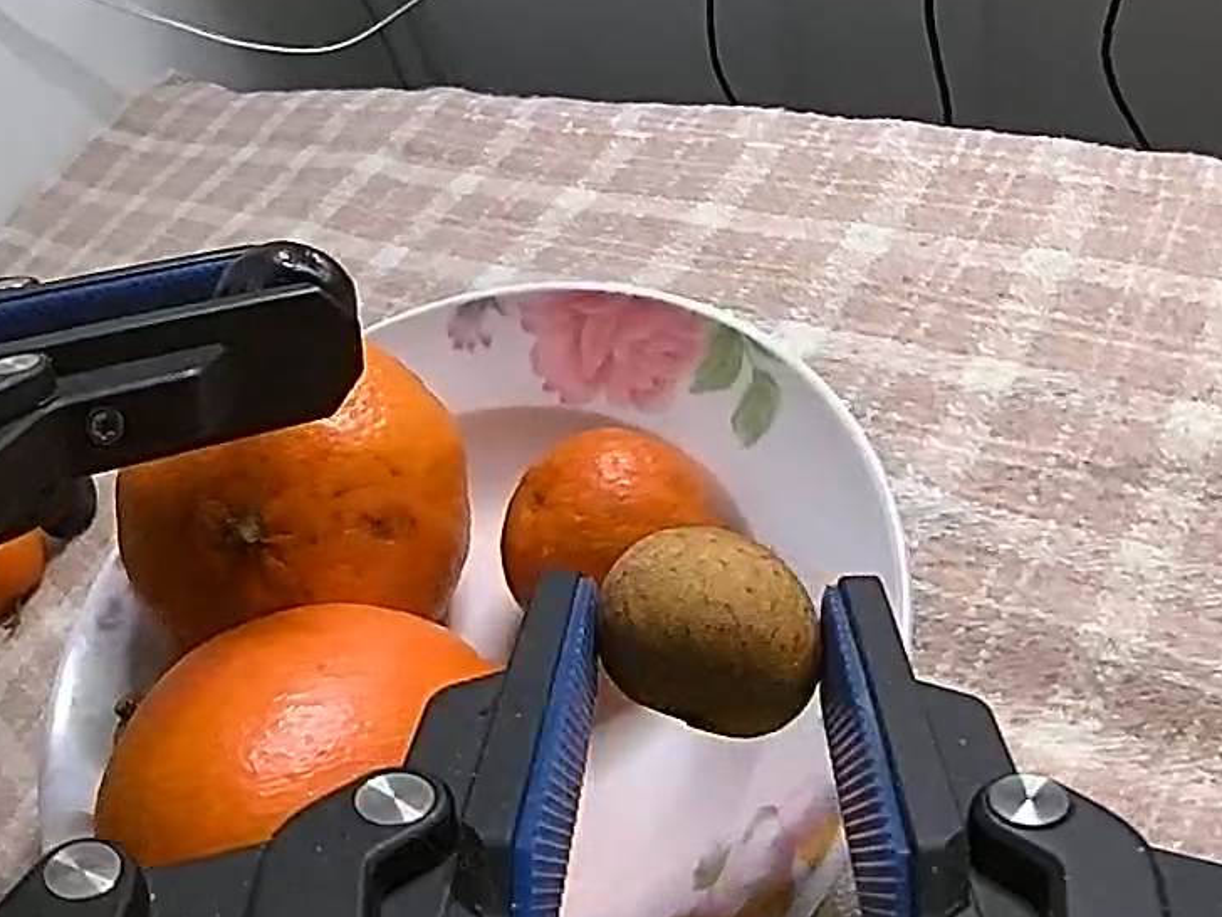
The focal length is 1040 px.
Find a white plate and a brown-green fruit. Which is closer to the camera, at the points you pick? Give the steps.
White plate: at (704, 854), depth ≈ 14.4 cm
Brown-green fruit: at (704, 618), depth ≈ 11.2 cm
Compare the depths: 11.2 < 14.4
Closer: brown-green fruit
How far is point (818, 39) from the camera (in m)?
0.454
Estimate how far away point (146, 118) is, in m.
0.487
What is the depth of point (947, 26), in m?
0.411
